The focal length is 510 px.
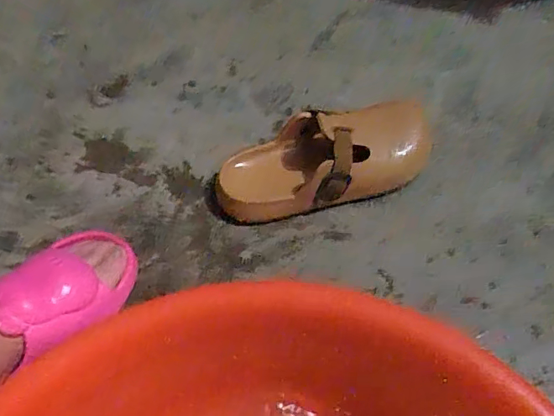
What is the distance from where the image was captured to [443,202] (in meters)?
0.568

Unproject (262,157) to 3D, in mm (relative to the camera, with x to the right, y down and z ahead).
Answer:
(-16, -56, 574)

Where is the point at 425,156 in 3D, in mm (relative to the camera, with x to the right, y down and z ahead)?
(169, -58, 582)

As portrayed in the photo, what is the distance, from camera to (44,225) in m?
0.591

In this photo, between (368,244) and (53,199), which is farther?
(53,199)

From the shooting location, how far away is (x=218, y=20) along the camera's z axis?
2.106 feet

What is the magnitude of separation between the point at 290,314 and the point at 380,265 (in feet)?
0.620

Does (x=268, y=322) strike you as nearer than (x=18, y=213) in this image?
Yes

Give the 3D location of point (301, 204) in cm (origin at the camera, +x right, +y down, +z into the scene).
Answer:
(2.7, -0.4, 55.8)

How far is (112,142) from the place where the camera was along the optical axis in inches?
26.11

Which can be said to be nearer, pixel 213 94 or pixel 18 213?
pixel 18 213

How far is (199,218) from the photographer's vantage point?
1.911 feet

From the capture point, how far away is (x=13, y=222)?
0.599m

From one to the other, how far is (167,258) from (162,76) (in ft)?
0.907

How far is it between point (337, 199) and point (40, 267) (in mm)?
304

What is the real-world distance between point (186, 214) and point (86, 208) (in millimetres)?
121

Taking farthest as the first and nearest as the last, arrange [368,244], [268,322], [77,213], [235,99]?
1. [235,99]
2. [77,213]
3. [368,244]
4. [268,322]

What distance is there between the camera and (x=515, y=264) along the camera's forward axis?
524 millimetres

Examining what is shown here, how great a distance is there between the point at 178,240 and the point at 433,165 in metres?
0.303

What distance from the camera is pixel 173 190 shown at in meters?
0.606

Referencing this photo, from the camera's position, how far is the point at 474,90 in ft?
2.083

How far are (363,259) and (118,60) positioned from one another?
0.447m

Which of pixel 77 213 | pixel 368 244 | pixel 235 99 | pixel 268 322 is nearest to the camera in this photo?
pixel 268 322
